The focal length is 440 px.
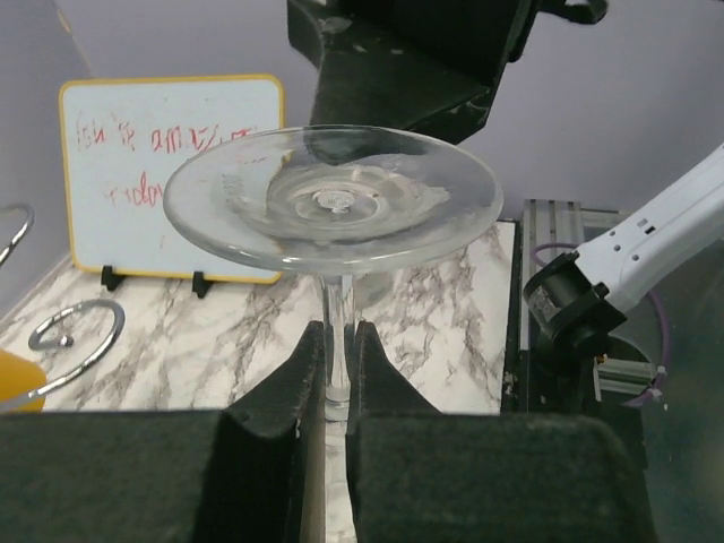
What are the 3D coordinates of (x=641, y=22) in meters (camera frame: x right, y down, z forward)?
(0.331, -0.306, 0.525)

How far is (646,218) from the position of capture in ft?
1.288

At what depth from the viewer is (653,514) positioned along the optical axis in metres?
0.408

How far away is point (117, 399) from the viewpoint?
54.4 cm

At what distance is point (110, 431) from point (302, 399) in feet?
0.171

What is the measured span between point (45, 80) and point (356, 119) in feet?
2.591

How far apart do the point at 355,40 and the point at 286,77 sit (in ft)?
1.937

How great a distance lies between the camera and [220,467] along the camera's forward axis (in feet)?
0.126

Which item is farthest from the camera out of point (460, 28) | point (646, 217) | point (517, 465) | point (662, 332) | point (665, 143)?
point (665, 143)

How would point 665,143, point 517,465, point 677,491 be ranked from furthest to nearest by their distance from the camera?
point 665,143 → point 677,491 → point 517,465

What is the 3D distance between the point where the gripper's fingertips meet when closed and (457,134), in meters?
0.080

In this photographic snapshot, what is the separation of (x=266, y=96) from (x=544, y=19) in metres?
0.366

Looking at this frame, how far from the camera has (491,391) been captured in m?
0.510

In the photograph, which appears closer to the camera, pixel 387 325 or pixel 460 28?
pixel 460 28

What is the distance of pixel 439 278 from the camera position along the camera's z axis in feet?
2.094

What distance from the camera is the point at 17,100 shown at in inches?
25.49

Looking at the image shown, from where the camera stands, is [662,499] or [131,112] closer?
[662,499]

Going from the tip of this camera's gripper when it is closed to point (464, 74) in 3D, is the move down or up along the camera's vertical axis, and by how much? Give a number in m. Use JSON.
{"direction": "up", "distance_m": 0.091}

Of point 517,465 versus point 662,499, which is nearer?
point 517,465

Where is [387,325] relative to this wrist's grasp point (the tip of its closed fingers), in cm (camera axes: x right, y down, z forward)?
(3.5, 4.5, 44.0)

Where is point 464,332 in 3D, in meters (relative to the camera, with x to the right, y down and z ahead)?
(0.127, 0.071, 0.571)

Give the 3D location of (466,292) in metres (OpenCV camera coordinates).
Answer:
(0.140, 0.021, 0.617)

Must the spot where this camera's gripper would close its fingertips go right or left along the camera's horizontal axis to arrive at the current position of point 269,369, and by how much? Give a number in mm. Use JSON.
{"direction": "left", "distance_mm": 114}

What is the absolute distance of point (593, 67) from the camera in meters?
0.573

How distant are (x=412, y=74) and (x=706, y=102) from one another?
62.7 cm

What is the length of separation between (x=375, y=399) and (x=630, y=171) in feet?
2.385

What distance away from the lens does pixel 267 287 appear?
65.4 cm
